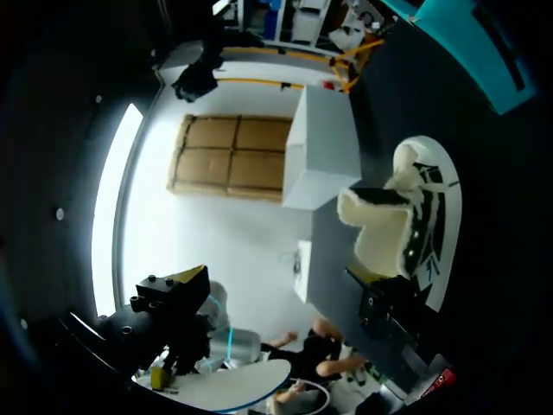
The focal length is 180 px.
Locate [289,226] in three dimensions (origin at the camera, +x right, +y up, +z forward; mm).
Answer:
(103, -191, 1572)

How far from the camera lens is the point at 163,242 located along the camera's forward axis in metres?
1.446

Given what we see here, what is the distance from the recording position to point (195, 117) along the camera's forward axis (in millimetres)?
1582

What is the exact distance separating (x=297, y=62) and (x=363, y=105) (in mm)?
1775

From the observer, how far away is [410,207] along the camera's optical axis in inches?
5.49

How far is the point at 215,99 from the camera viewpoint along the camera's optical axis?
1.726 m

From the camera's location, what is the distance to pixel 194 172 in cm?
148.9

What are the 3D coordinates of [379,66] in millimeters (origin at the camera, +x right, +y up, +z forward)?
(236, 318, 280)

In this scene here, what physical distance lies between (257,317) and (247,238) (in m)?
0.747

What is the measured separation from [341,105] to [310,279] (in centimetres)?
64.3

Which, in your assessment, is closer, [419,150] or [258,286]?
[419,150]

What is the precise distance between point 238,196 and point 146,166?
110.2 cm

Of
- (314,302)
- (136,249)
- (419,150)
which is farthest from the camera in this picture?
(136,249)

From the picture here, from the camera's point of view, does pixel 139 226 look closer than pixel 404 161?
No

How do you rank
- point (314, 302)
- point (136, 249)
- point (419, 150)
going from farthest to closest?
point (136, 249) > point (314, 302) > point (419, 150)

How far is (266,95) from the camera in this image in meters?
1.747

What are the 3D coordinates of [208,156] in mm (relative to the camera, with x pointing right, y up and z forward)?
(-607, 425, 1520)

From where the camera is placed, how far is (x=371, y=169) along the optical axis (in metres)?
0.355

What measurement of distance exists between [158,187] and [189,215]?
1.528 ft

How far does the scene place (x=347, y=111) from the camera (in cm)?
44.3

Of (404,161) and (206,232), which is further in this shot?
(206,232)

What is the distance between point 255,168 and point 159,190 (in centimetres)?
97.7

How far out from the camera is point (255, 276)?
1490mm
